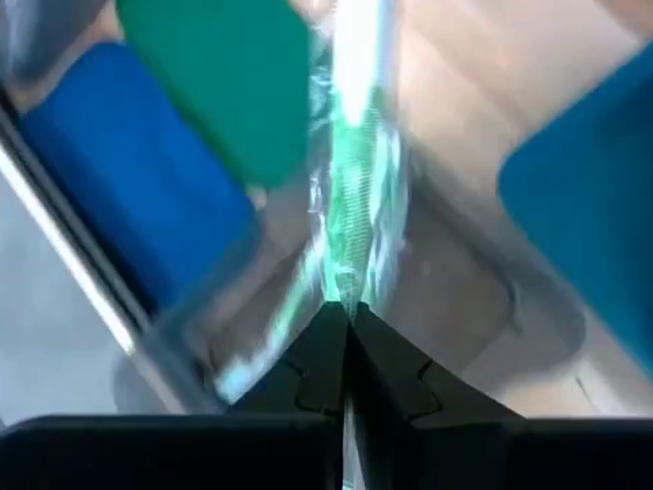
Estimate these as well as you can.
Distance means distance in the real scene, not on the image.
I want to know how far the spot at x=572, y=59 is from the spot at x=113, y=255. Looks like 0.316m.
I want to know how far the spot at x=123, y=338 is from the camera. About 0.299m from the camera.
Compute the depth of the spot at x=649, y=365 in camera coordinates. Looks like 0.233m.
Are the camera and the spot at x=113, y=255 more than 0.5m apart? No
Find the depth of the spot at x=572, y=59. Somewhere near 0.244m.
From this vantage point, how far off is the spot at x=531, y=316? 0.253m, roughly.
